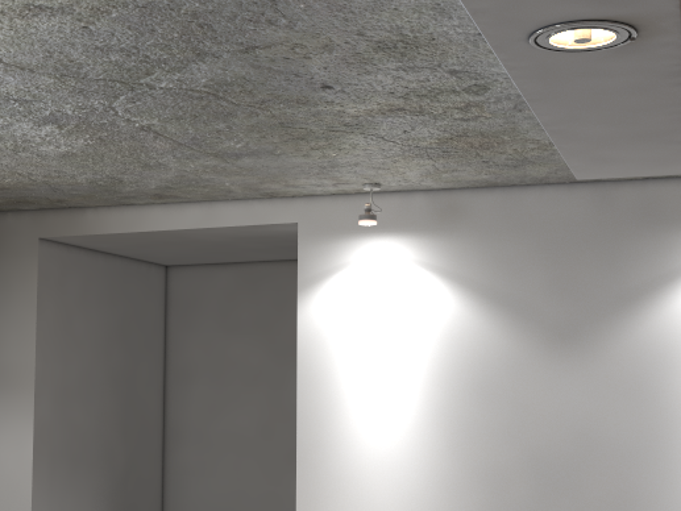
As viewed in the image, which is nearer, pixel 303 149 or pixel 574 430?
pixel 303 149

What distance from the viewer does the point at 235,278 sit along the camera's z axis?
6609mm

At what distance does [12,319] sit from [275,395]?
1.63 metres

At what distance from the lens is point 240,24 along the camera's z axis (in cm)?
265

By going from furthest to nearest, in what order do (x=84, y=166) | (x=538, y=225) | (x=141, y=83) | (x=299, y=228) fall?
(x=299, y=228), (x=538, y=225), (x=84, y=166), (x=141, y=83)

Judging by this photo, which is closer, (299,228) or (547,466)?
(547,466)

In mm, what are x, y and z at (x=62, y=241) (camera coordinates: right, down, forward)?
(-1341, -67, 5603)

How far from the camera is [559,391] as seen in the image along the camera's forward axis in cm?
466

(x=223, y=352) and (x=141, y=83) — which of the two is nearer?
(x=141, y=83)

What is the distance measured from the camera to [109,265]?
6.10 metres

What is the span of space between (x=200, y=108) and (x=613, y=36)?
1.51 meters

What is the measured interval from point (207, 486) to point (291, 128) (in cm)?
333

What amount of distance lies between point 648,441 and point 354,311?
130 centimetres

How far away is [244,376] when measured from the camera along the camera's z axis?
6.53m

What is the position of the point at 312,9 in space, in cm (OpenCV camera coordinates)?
(-6, -53, 255)

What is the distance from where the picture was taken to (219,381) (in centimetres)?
657

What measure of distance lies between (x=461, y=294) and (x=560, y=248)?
0.44m

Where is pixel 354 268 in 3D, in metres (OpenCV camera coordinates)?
(0.06, 0.05, 4.97)

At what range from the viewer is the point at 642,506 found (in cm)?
452

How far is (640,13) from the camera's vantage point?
7.04 ft

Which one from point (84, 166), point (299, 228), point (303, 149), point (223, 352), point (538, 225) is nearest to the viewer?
point (303, 149)

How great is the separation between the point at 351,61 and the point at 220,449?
13.0ft

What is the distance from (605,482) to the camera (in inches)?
180
